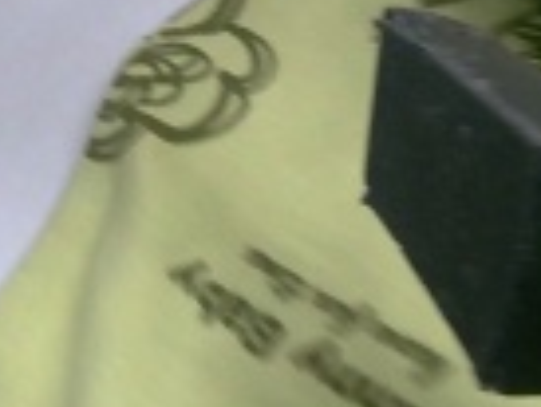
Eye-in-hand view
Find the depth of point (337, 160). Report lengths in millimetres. The depth is 156 millimetres.
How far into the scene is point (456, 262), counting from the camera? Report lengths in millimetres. I'd say 93 millimetres.
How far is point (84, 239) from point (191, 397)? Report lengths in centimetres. It comes to 3 centimetres.
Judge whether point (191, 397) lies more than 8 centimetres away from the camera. yes
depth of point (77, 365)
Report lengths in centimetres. Roughly 14 centimetres from the viewpoint.
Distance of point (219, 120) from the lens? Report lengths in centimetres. The camera is 16 centimetres from point (219, 120).
